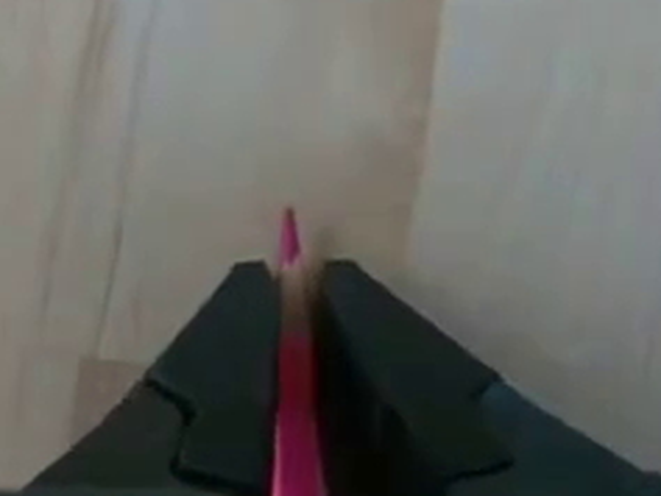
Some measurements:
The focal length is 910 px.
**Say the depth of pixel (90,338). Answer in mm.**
91mm

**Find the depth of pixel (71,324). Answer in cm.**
9.0cm

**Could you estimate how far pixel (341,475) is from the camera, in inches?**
3.3in

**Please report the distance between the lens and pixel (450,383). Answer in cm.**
7.8cm

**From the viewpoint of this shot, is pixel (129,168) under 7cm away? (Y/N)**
N

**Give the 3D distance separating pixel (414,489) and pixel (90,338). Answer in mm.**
39mm

